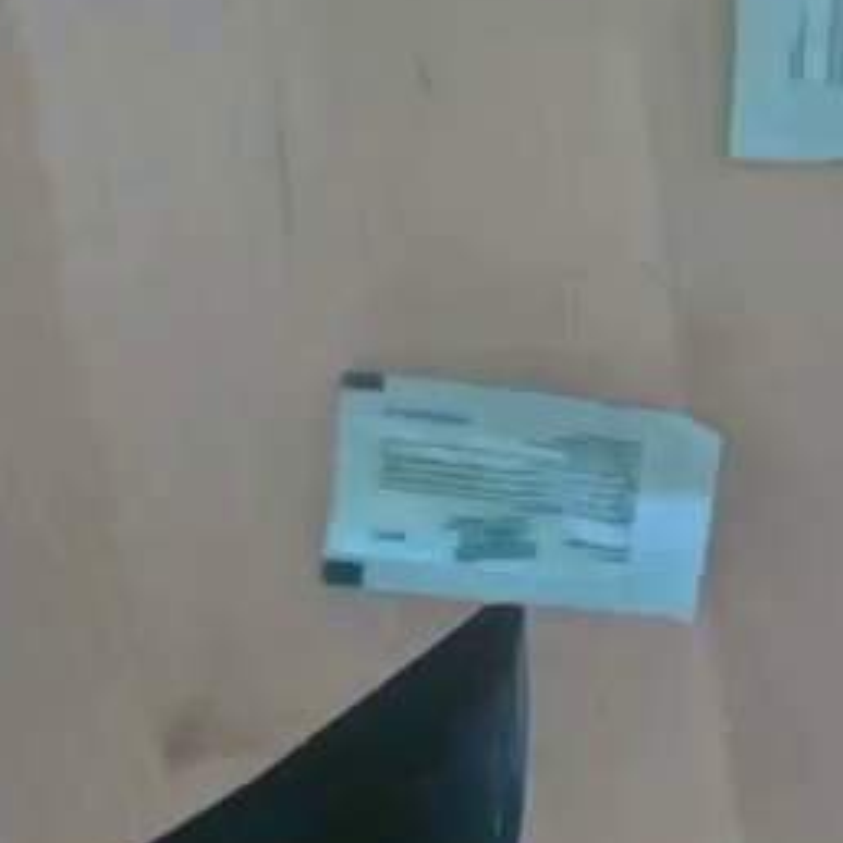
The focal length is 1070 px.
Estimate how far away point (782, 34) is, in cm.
16.8
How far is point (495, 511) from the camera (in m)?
0.17
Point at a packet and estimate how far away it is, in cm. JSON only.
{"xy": [517, 498], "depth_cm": 17.3}
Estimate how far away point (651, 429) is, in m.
0.17
